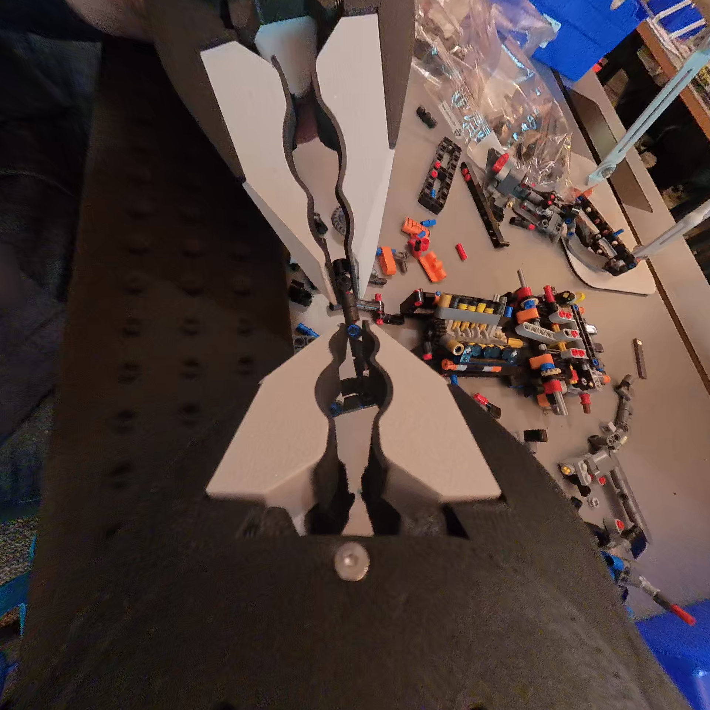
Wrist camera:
Query: depth from camera for the white plate at [612, 281]
Round it. Tell me briefly.
Result: Roughly 36 centimetres from the viewpoint.
Query: I'd like to know which is nearer the camera: the large multicoloured lego chassis at [519, 338] or pixel [189, 121]. Answer in a sentence.
Result: Pixel [189, 121] is closest.
Query: Camera distance of the dark perforated panel at [173, 269]? Round it. Answer in a sentence.
Result: It's about 15 centimetres away.
Query: Find which of pixel [138, 131] and pixel [492, 269] lies farther from the camera. Answer in a sentence.
Result: Pixel [492, 269] sits farther back.
Query: From where the camera stands, is pixel [455, 280] or pixel [665, 304] closer? Answer in a sentence.
Result: That's pixel [455, 280].
Query: Checking: how far is pixel [184, 135] from my camera right now? Round it. Tell me briefly.
Result: Somewhere near 18 centimetres.
